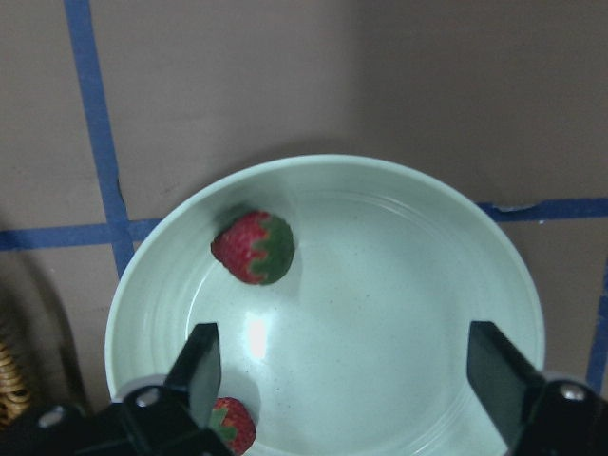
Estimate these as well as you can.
distance from fingertips to the plate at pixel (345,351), in cm? 6.5
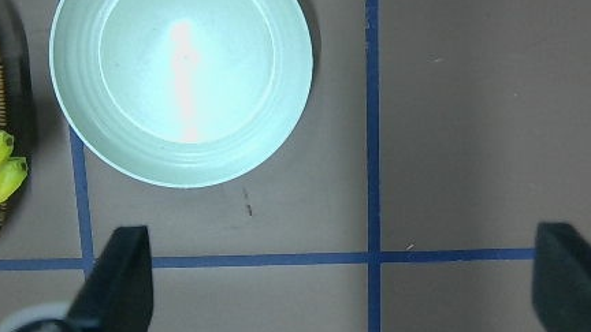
distance from fingertips to the plate at pixel (182,44), in cm? 35.6
